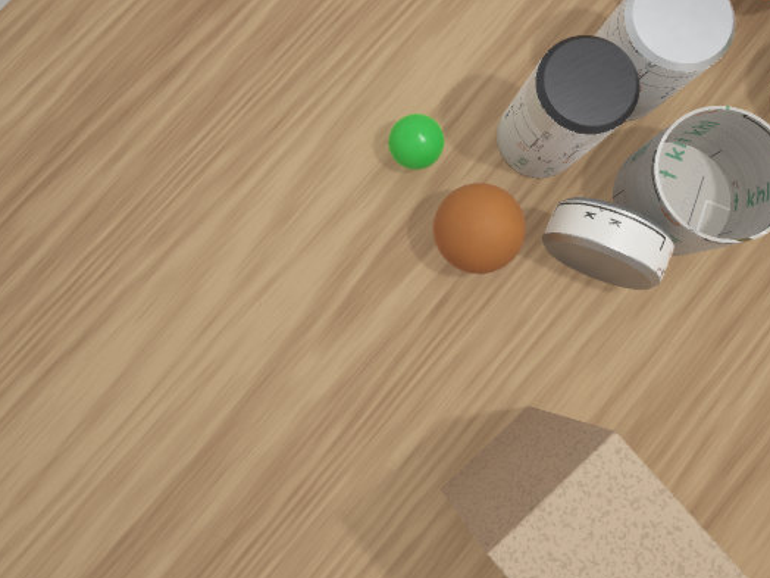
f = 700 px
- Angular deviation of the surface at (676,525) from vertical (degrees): 90
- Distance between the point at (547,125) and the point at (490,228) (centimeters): 7.9
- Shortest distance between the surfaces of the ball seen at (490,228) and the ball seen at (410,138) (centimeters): 2.8
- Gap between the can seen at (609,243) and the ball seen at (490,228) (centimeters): 1.3
